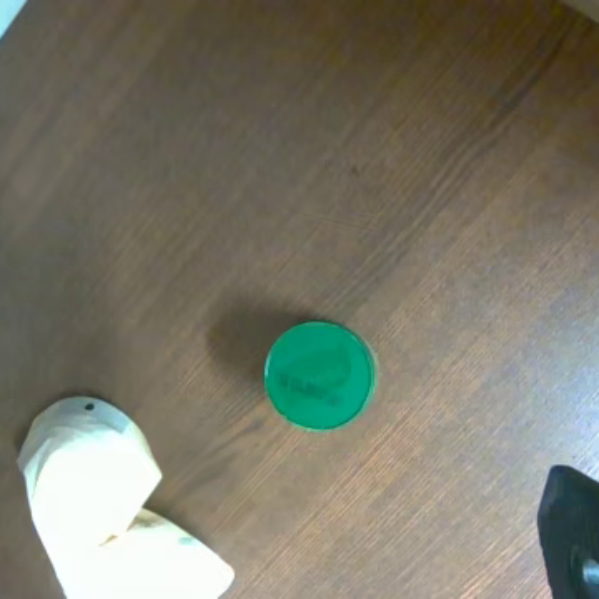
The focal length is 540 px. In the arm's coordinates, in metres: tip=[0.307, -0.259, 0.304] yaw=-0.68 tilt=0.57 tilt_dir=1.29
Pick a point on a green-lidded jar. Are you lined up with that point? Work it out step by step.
Green-lidded jar: at (321, 366)
Spot straight below the gripper: (363, 394)
Offset right in the image: about -0.024 m
Offset up in the image: about 0.015 m
Image right, in the arm's axes = (cos(yaw), sin(yaw)) = (cos(-0.68), sin(-0.68)) = (0.778, -0.629)
Image up, in the arm's axes = (-sin(yaw), cos(yaw)) = (0.629, 0.778)
Move = offset right * image right + offset up * image up = -0.024 * (0.778, -0.629) + 0.015 * (0.629, 0.778) = (-0.009, 0.027) m
New position = tip + move = (0.307, -0.259) + (-0.009, 0.027) = (0.298, -0.232) m
Distance to move = sqrt((-0.009)^2 + 0.027^2) = 0.028 m
Lined up (within 0.02 m)? 0.028 >= 0.02, so no
